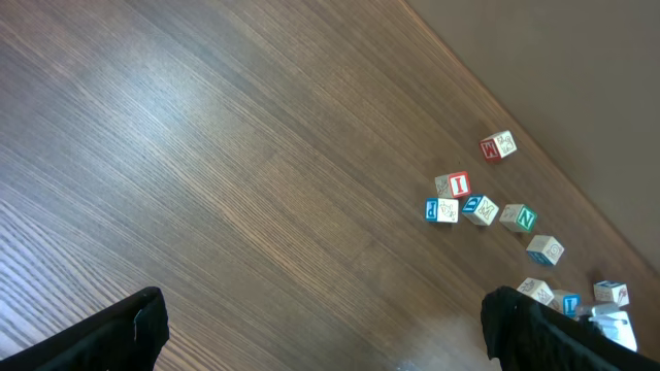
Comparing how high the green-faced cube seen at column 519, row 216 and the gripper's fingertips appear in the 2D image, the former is higher.
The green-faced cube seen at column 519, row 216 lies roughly 17.7 in from the fingertips.
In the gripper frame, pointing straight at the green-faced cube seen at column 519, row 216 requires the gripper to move down.
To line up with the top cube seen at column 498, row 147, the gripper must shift right.
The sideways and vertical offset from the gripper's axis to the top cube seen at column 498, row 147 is 9.1 in to the right and 3.2 in down.
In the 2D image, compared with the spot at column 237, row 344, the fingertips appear higher.
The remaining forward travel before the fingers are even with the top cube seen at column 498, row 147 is 14.4 in.
